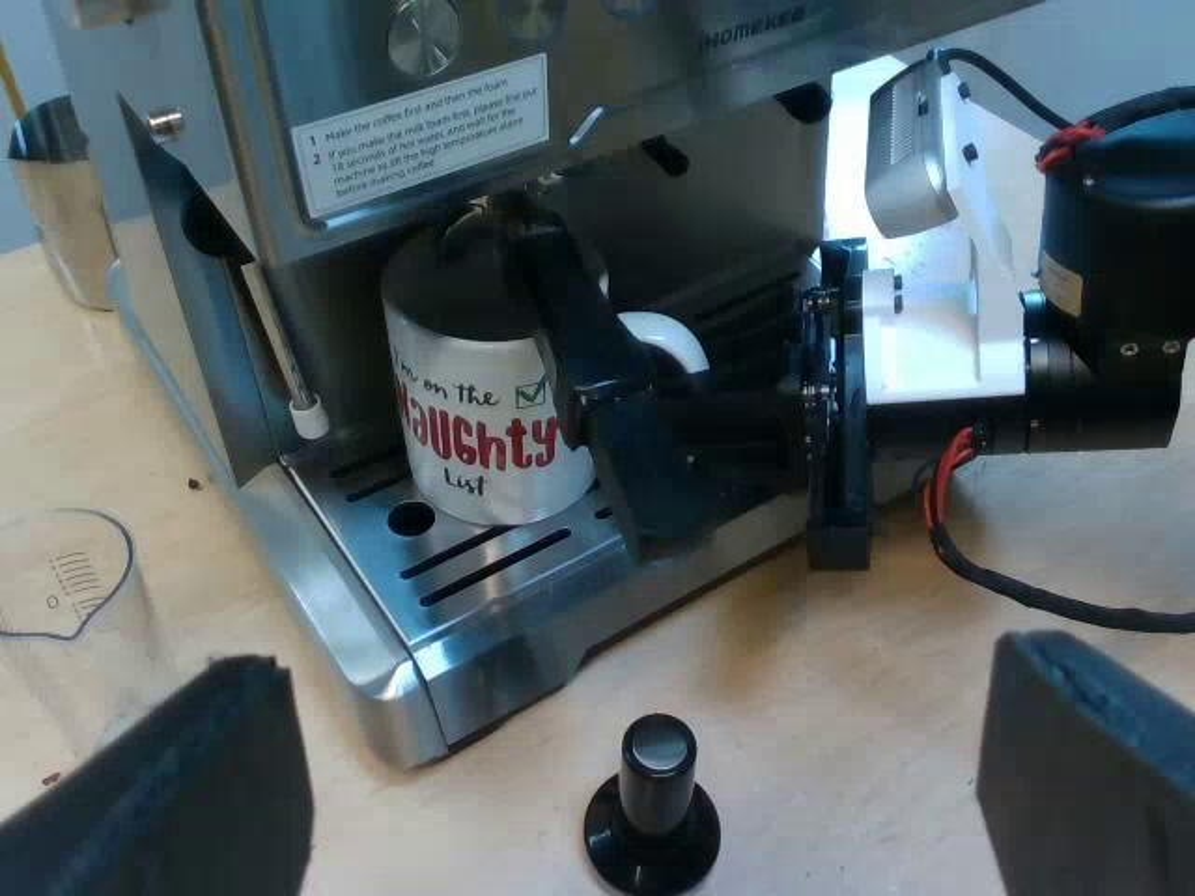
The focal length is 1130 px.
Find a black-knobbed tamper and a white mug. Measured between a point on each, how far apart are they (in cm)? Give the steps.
Black-knobbed tamper: at (652, 801), depth: about 37.3 cm
White mug: at (475, 404), depth: about 40.1 cm
Gap across the image: about 14.7 cm
Depth gap = 40.1 - 37.3 = 2.8 cm
Straight-line distance = sqrt(gap across the image^2 + depth gap^2) = sqrt(14.7^2 + 2.8^2) = 15.0 cm
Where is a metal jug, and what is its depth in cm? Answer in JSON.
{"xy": [68, 195], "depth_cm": 56.4}
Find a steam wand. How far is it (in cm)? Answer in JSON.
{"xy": [288, 355], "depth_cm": 41.9}
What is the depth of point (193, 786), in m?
0.09
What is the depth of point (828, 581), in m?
0.50
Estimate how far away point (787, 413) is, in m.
0.38
